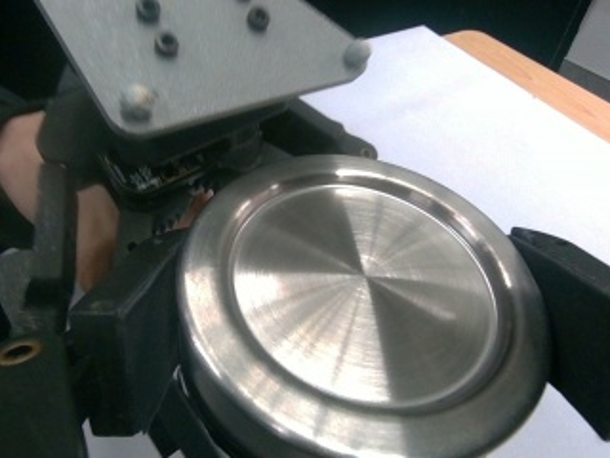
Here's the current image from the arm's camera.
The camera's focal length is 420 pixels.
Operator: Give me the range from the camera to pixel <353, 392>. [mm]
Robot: 64 mm, roughly.
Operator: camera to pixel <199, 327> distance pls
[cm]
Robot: 6.6 cm.
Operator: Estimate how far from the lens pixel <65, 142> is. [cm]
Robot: Its depth is about 11.4 cm.
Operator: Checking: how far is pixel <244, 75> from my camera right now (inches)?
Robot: 3.3 in or so.
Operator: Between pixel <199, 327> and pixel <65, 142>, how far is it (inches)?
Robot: Best guess: 3.1 in.
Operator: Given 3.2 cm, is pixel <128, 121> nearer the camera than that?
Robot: no
